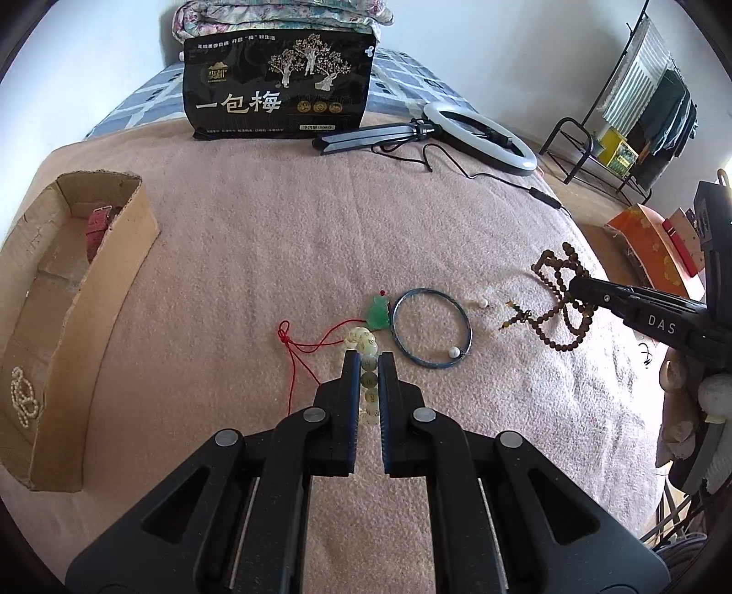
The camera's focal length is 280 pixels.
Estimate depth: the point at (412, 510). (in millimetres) 142 mm
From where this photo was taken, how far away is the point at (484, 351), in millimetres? 220 mm
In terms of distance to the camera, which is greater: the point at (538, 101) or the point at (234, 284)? The point at (538, 101)
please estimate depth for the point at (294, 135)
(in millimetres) 330 mm
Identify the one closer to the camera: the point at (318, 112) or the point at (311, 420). The point at (311, 420)
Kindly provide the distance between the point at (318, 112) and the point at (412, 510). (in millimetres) 411 mm
